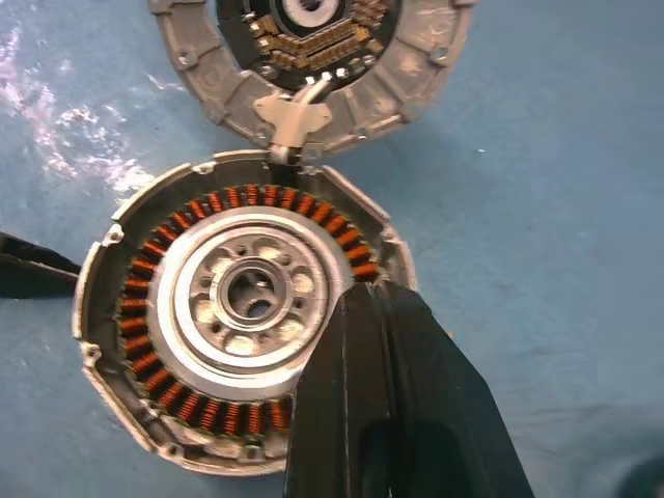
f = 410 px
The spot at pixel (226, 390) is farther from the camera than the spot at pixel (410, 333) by 4.9 cm.
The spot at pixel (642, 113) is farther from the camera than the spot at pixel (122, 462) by 6.9 cm.
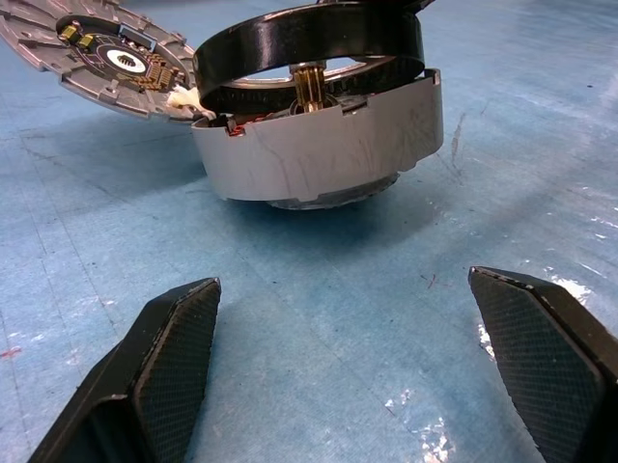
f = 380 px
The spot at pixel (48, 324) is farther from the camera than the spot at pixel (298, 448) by 2.4 cm.
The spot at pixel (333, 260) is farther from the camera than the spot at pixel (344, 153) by 2.9 cm.
